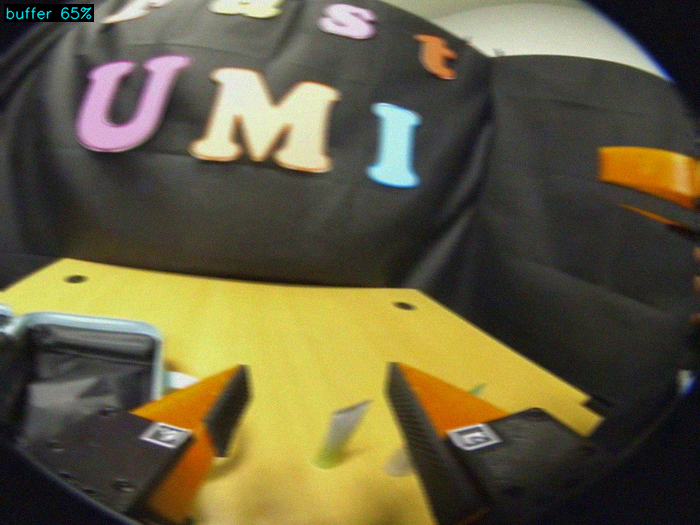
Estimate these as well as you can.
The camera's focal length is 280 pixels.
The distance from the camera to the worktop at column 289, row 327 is 46.6 centimetres.
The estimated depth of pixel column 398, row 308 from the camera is 65.7 centimetres.
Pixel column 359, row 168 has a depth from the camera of 70.2 centimetres.
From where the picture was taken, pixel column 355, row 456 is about 21.4 centimetres away.
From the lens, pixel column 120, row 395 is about 17.8 centimetres away.
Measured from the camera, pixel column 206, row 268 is 62.2 centimetres away.
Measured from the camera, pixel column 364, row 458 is 21.2 centimetres away.
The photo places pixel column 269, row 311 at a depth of 50.8 centimetres.
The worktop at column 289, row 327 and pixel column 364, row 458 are 30.1 centimetres apart.
